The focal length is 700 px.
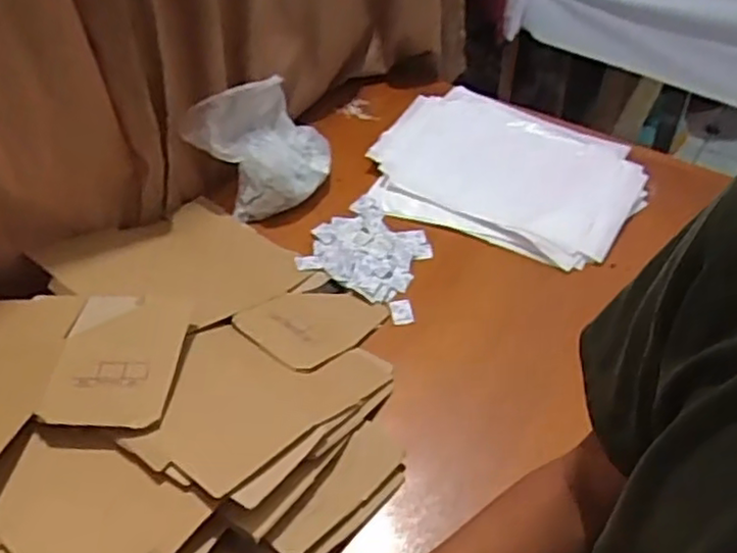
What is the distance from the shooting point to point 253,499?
2.300ft

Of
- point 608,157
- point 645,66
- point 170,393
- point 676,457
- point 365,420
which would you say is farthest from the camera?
point 645,66

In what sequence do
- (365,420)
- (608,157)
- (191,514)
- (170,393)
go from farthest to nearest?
(608,157) > (365,420) > (170,393) > (191,514)

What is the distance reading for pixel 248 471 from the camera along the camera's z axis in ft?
2.355

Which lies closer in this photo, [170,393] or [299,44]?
[170,393]

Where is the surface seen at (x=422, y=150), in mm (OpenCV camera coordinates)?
(93, -220, 1220)

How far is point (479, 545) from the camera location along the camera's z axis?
0.496m

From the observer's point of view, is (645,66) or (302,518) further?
(645,66)

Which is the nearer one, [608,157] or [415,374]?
[415,374]

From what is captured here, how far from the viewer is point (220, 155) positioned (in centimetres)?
107.3

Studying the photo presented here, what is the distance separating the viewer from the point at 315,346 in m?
0.909

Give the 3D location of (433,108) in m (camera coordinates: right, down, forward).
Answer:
(0.119, -0.309, 1.290)

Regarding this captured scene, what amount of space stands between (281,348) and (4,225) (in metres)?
0.390

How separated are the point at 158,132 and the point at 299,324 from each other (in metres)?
0.358

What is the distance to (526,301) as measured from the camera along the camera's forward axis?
103.2cm

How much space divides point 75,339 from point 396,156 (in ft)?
2.017

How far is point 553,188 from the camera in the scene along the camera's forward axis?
1.157 metres

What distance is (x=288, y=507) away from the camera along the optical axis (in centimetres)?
74.1

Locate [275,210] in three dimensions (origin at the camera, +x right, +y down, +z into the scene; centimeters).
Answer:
(-15.0, -10.5, 112.1)

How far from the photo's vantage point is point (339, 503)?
776 mm

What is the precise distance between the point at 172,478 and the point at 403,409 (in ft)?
0.974

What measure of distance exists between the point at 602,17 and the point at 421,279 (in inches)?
29.21

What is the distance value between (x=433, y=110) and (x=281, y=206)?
0.364 m
